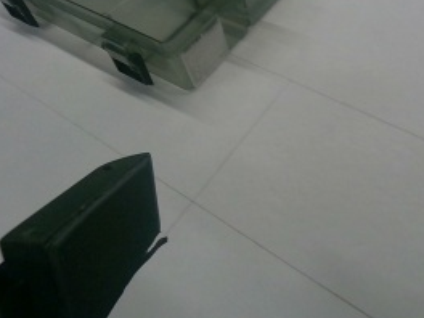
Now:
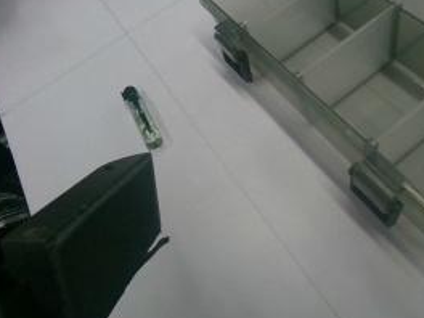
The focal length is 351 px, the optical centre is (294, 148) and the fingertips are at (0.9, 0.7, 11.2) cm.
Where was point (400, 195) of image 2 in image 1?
[131, 45]
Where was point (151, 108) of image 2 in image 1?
out of view
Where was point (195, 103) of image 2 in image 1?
out of view
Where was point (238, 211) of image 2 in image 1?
[33, 113]
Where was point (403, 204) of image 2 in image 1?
[140, 53]
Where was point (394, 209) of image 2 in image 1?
[134, 58]
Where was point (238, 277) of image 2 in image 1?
[36, 153]
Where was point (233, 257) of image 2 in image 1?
[31, 143]
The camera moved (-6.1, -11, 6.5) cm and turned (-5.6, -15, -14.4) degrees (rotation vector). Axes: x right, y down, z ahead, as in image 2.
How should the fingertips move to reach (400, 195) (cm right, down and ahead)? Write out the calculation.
Same point in image 1: (131, 45)
Lens distortion: small
Corrected for the turn = (131, 45) rotated by (5.6, 15, 14.4) degrees = (261, -10)
Disparity in y = -10 - 195 = -205 px
Pixels from centre = -10 - 148 = -158 px
Depth = (focal length * move down - pixels from centre * move ahead) / disparity = (351 * (-11) - (-158) * 6.5) / (-205) = (-3861 - (-1027)) / (-205) = -2834 / (-205) = 13.8 cm
Right of the camera = (x - centre x) * depth / focal length = (400 - 294) * 13.8 / 351 = 4.2 cm
Down from the camera = (y - centre y) * depth / focal length = (195 - 148) * 13.8 / 351 = 1.8 cm
Offset = (right, down, depth) - fingertips = (4.2, 1.8, 13.8) - (0.9, 0.7, 11.2) = (3.3, 1.1, 2.6) cm
Would the fingertips close on that exact spot? no
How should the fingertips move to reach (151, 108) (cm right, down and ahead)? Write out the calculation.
Same point in image 1: out of view, so can't triangulate
Estimated depth ~ 22.4 cm
Right of the camera = (x - centre x) * depth / focal length = (151 - 294) * 22.4 / 351 = -9.1 cm
Down from the camera = (y - centre y) * depth / focal length = (108 - 148) * 22.4 / 351 = -2.6 cm
Offset = (right, down, depth) - fingertips = (-9.1, -2.6, 22.4) - (0.9, 0.7, 11.2) = (-10.0, -3.3, 11.2) cm
Would the fingertips close on that exact spot? no
